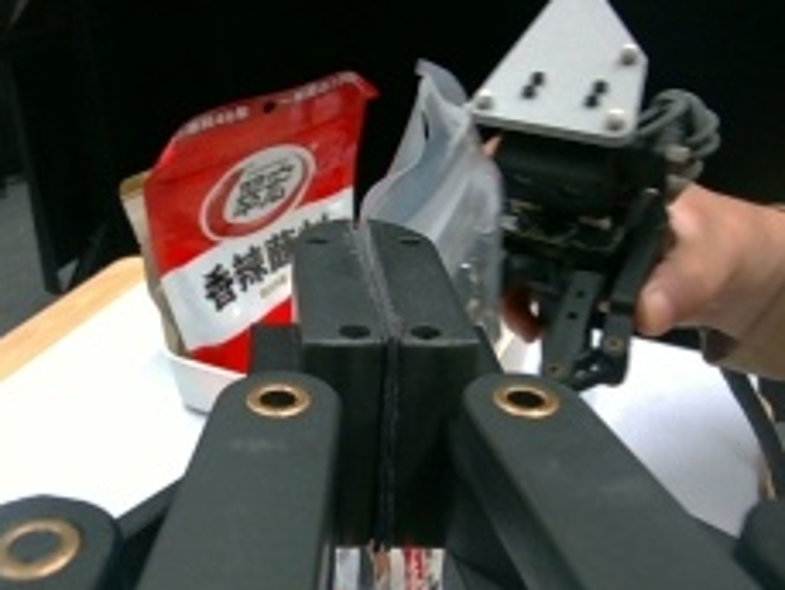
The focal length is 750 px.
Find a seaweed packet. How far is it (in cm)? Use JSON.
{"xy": [251, 180], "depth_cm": 45.6}
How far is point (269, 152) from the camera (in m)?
0.45
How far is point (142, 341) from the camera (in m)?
0.61
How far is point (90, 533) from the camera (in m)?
0.06
